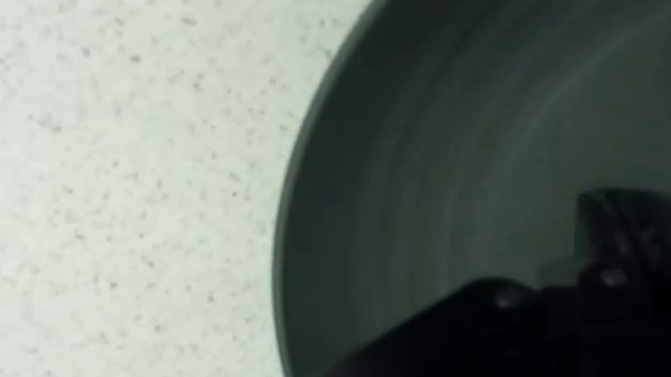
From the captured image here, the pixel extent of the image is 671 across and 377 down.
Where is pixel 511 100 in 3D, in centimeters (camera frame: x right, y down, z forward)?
(4.0, -2.0, 17.0)

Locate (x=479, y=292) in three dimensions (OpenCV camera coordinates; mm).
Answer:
(23, 16, 119)

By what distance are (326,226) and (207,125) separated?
4.0 cm

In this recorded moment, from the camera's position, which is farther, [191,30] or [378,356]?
[191,30]

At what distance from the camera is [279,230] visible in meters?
0.20

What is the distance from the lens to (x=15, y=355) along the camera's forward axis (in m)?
0.28

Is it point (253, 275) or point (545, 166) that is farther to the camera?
point (253, 275)

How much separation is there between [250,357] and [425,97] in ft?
0.35

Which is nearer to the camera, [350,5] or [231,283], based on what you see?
[350,5]

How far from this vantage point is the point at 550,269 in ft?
0.61

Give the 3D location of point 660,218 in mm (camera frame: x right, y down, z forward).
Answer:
(75, 7, 168)

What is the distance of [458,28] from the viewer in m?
0.17

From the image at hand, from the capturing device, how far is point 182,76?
0.20 m

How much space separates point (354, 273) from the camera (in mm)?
200

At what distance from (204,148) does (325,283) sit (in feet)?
0.15

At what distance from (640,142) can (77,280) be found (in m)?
0.17

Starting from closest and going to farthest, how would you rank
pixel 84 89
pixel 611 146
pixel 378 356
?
1. pixel 378 356
2. pixel 611 146
3. pixel 84 89

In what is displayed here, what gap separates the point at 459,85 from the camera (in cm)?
17.3

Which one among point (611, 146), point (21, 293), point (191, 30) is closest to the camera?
point (611, 146)

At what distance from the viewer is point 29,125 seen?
22.3 centimetres

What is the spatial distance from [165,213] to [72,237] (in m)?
0.03

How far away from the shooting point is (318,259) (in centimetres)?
19.9
